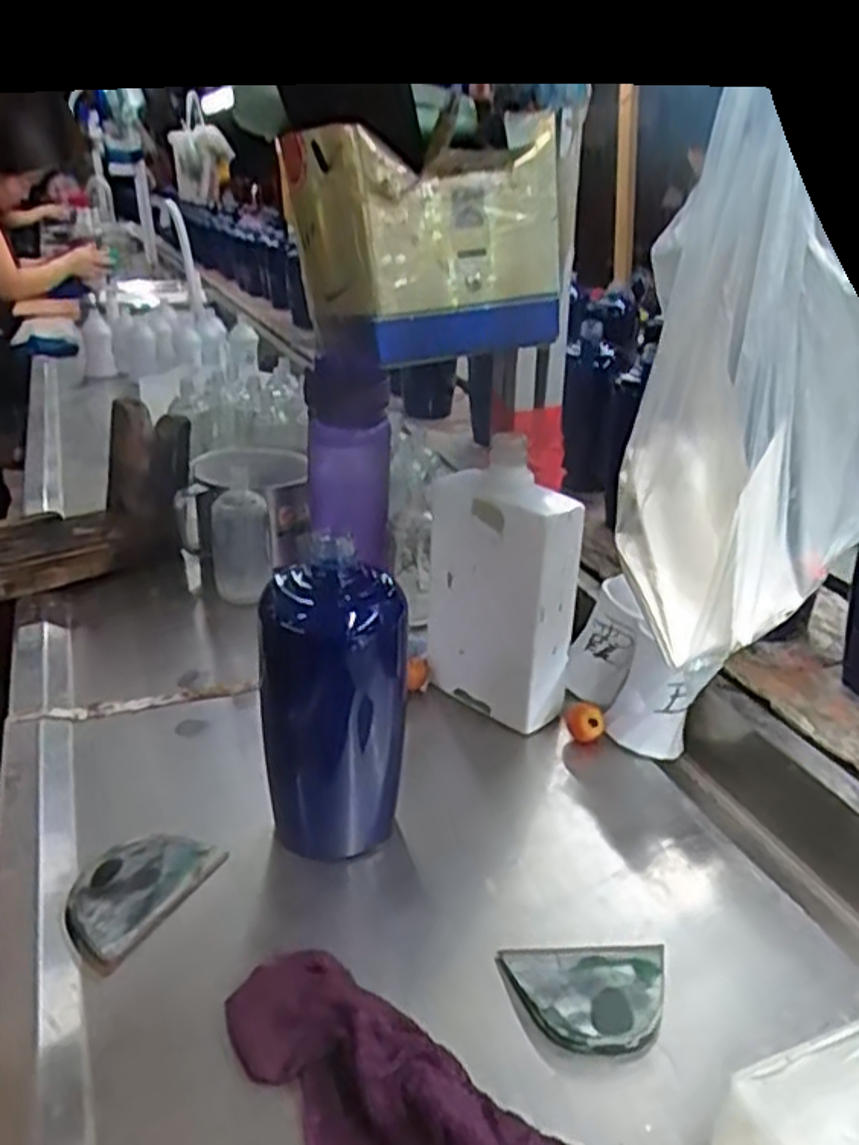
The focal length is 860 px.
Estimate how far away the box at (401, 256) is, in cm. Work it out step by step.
Opposite edges: (297, 240), (559, 242)
Real span: about 17.3 cm
Span in the image = sqrt((559 - 297)^2 + (242 - 240)^2) = 262 px
Depth = focal length * real span / span in the image = 860 * 17.3 / 262 = 56.8 cm
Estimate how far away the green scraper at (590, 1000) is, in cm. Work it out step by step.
Opposite edges: (497, 964), (664, 959)
Real span: about 8.2 cm
Span in the image = sqrt((664 - 497)^2 + (964 - 959)^2) = 167 px
Depth = focal length * real span / span in the image = 860 * 8.2 / 167 = 42.2 cm
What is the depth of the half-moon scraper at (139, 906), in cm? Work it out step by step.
Opposite edges: (90, 967), (216, 846)
Real span: about 9.6 cm
Span in the image = sqrt((216 - 90)^2 + (967 - 846)^2) = 175 px
Depth = focal length * real span / span in the image = 860 * 9.6 / 175 = 47.2 cm
